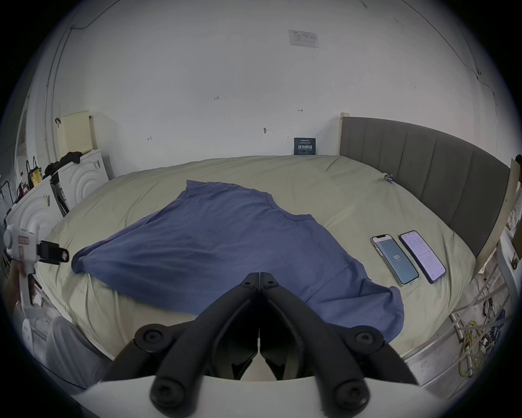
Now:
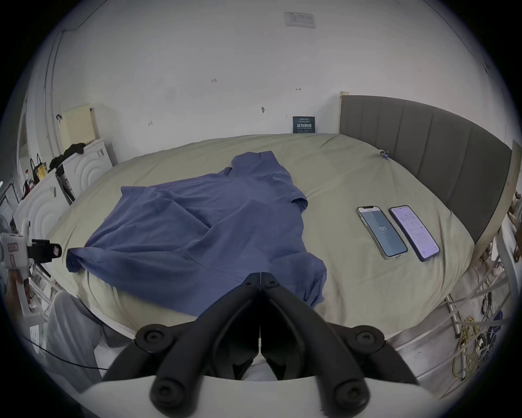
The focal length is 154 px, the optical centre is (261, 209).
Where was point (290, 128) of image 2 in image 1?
[291, 149]
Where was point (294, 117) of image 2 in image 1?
[296, 139]
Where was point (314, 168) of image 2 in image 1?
[325, 196]
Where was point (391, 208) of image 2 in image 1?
[400, 235]
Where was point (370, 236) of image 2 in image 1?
[386, 266]
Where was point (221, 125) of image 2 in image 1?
[222, 144]
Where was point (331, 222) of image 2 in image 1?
[351, 255]
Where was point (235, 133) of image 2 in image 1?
[236, 153]
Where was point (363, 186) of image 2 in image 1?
[373, 214]
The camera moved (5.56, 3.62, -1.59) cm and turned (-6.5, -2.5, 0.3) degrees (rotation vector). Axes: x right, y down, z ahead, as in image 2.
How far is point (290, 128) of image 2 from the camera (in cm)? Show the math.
Same point in image 1: (291, 149)
Lens distortion: too large to triangulate
Estimated depth ≈ 107.7 cm
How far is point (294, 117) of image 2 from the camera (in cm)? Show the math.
Same point in image 1: (296, 139)
Lens distortion: too large to triangulate
Estimated depth ≈ 102.4 cm
